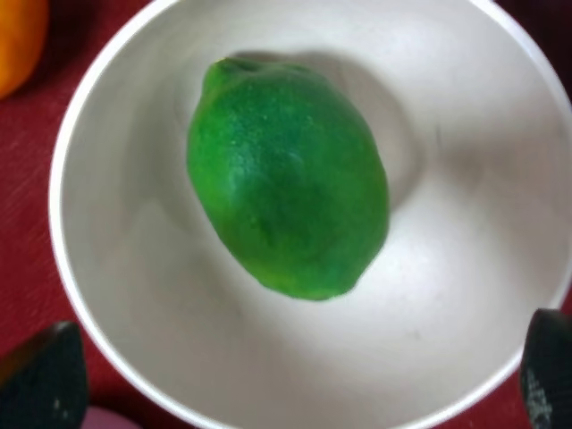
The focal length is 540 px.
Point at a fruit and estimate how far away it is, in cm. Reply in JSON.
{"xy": [288, 174], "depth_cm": 16.2}
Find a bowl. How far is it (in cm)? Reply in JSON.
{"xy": [465, 224], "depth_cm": 21.2}
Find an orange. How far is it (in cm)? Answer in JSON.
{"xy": [18, 37], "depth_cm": 17.7}
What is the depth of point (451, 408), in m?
0.18
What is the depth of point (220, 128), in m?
0.17
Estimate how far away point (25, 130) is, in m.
0.22
